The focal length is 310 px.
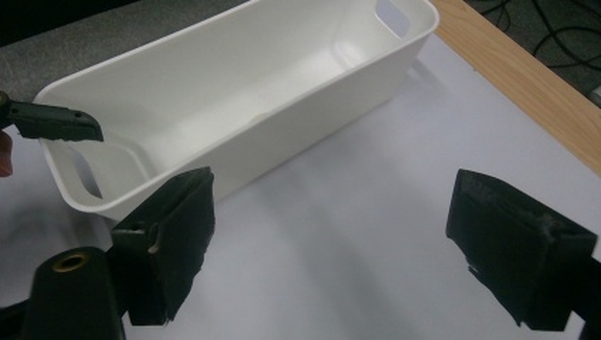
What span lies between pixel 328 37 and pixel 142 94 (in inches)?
7.37

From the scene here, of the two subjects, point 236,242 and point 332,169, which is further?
point 332,169

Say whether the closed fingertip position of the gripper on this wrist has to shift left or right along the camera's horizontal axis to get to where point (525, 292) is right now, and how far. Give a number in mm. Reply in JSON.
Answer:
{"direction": "right", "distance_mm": 40}

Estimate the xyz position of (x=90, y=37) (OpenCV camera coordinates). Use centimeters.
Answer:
(-83.0, -52.3, 120.8)

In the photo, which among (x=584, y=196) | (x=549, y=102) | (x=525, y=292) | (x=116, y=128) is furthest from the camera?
(x=549, y=102)

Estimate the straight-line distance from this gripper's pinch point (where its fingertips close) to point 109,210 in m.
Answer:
0.126

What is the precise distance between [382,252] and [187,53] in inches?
8.62

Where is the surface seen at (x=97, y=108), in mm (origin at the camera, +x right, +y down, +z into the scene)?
(-149, -45, 224)

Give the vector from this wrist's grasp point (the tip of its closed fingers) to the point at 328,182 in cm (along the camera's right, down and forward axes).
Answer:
(1.6, 0.5, 16.4)

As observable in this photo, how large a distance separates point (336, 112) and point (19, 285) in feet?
0.933

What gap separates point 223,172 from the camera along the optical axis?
0.215 meters

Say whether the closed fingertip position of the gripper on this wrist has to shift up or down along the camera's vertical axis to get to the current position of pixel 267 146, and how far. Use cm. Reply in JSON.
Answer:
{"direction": "up", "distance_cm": 2.3}

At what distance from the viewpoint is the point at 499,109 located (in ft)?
1.027

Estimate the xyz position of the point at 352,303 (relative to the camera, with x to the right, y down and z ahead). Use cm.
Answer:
(4.0, 10.4, 23.8)

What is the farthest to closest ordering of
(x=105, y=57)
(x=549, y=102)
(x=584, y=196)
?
1. (x=105, y=57)
2. (x=549, y=102)
3. (x=584, y=196)

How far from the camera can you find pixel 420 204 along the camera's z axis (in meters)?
0.271

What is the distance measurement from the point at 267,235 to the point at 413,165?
0.485 ft

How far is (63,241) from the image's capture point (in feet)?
0.827

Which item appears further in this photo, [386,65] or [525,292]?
[386,65]

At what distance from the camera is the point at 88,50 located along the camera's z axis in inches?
46.66

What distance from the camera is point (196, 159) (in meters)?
0.178

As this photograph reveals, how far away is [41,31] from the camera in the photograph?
1094mm

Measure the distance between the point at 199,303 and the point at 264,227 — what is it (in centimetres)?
7.6

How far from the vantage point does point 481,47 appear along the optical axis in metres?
0.371

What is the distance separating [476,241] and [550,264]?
0.063 ft

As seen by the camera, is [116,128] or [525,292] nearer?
[525,292]

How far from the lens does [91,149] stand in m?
0.226
